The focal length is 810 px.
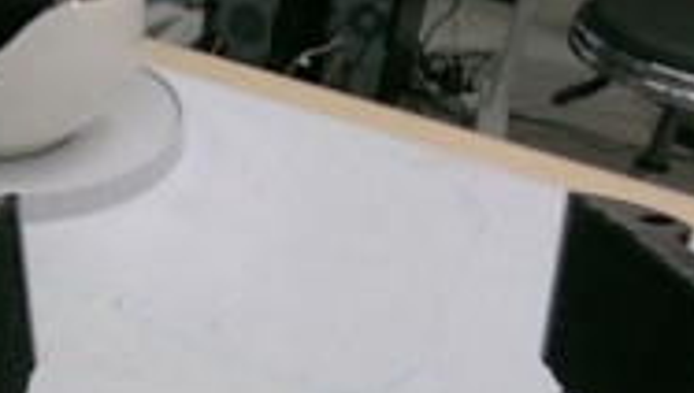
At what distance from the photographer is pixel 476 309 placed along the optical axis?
13.18 inches

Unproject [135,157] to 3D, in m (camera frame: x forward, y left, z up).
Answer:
(0.367, 0.098, 0.018)

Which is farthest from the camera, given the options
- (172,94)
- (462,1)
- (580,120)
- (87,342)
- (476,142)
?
(462,1)

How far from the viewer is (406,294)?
1.097ft

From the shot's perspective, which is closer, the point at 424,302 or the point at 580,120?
the point at 424,302

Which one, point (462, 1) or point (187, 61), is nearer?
point (187, 61)

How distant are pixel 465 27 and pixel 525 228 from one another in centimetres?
226.3

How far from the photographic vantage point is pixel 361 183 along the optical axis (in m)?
0.406

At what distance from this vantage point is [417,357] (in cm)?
30.3

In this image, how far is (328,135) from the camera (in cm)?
44.3

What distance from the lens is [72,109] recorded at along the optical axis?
0.331 meters

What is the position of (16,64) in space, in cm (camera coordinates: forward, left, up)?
(30.0, 12.6, 5.1)

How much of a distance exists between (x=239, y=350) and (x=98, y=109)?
13.1cm

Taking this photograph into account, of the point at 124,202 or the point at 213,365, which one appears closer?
the point at 213,365

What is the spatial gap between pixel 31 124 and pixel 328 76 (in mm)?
1518

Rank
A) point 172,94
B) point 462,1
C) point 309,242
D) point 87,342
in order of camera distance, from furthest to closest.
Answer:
point 462,1, point 172,94, point 309,242, point 87,342

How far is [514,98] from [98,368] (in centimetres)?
198.8

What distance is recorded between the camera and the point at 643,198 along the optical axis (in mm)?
467

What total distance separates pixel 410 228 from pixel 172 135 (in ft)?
0.402

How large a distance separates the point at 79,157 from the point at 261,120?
4.55 inches

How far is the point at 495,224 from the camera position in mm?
392

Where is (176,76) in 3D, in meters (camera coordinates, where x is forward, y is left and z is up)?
(0.478, 0.102, 0.071)

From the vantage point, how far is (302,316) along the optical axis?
311mm
